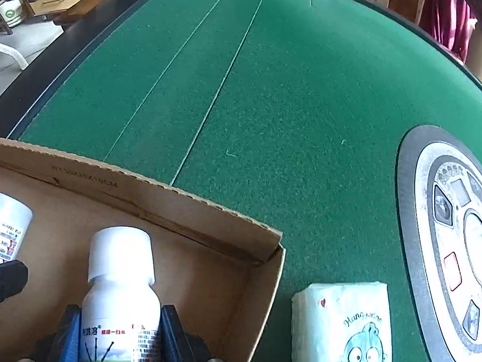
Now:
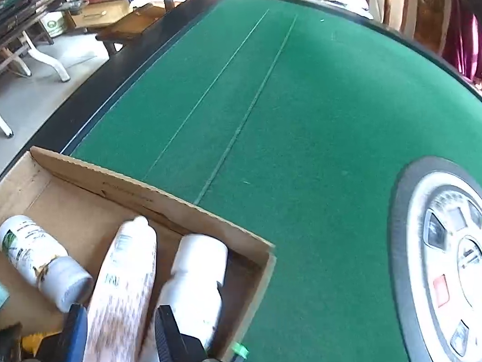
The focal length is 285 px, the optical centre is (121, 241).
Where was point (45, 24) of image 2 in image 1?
[3, 14]
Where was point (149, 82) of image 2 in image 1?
[107, 54]
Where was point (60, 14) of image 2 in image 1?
[18, 2]
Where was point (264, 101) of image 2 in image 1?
[240, 66]
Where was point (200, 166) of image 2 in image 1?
[171, 142]
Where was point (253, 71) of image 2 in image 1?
[225, 36]
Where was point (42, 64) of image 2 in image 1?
[1, 55]
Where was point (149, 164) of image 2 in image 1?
[109, 143]
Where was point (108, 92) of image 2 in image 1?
[60, 67]
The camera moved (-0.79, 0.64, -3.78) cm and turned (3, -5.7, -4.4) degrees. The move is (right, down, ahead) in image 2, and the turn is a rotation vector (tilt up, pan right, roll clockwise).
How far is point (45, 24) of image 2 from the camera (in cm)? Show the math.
In image 1: (3, 14)
Lens distortion: too large to triangulate
Depth by eye ≈ 200.7 cm
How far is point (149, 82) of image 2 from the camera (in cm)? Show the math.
In image 1: (107, 54)
Lens distortion: too large to triangulate
Depth by eye ≈ 28.0 cm
